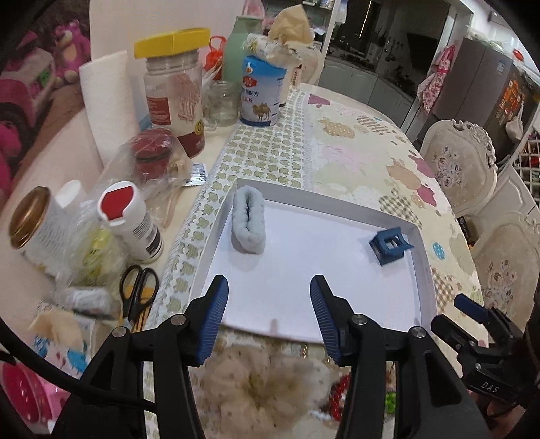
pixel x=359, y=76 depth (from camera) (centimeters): 232
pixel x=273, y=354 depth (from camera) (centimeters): 19
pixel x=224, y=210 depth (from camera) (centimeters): 29
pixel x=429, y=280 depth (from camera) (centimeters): 25
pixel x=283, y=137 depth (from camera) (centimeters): 46
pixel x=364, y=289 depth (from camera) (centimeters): 26
